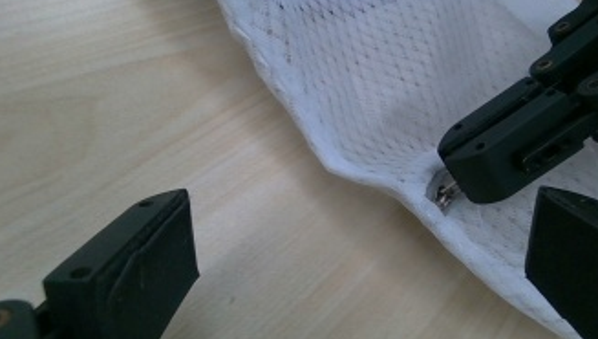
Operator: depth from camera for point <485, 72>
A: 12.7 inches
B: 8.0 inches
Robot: B: 8.0 inches
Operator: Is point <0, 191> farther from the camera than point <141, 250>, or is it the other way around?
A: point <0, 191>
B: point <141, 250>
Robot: A: point <0, 191>
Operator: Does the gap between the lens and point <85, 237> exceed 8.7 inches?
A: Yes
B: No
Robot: B: No
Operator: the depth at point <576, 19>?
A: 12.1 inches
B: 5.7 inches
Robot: B: 5.7 inches
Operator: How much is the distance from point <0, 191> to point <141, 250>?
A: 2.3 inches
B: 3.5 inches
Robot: B: 3.5 inches
